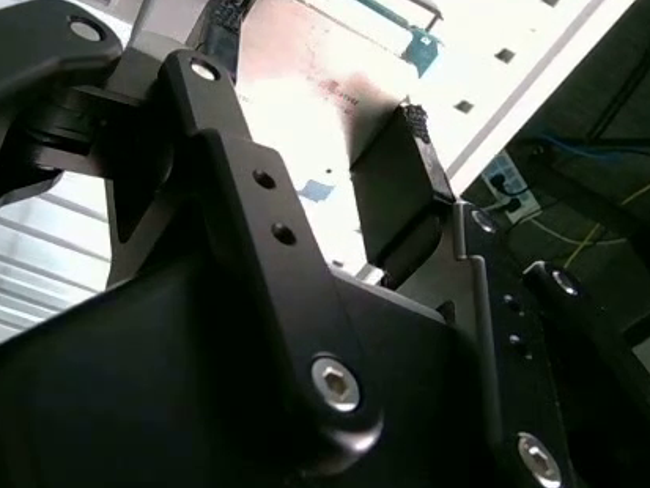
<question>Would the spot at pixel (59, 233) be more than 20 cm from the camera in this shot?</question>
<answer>Yes</answer>
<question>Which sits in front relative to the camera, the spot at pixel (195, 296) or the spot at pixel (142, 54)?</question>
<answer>The spot at pixel (195, 296)</answer>
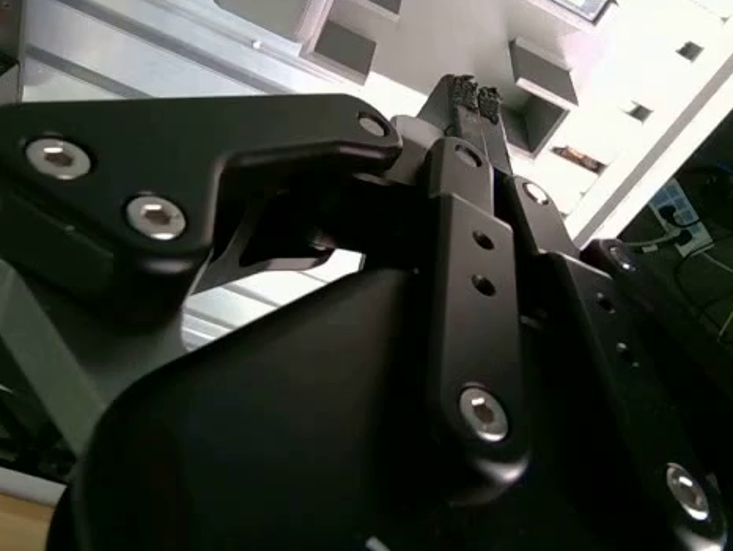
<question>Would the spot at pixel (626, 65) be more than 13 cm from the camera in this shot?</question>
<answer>Yes</answer>
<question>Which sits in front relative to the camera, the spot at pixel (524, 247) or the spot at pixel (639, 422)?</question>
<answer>The spot at pixel (639, 422)</answer>
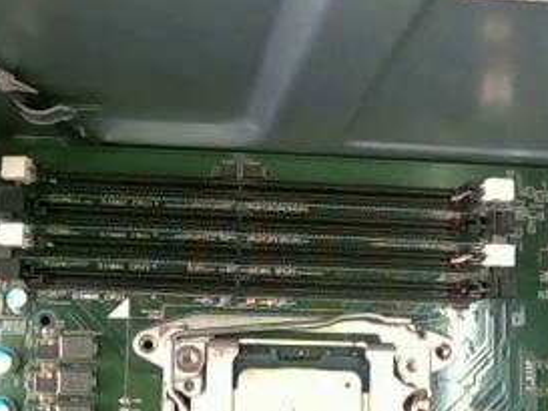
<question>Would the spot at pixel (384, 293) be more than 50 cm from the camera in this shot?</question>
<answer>No</answer>
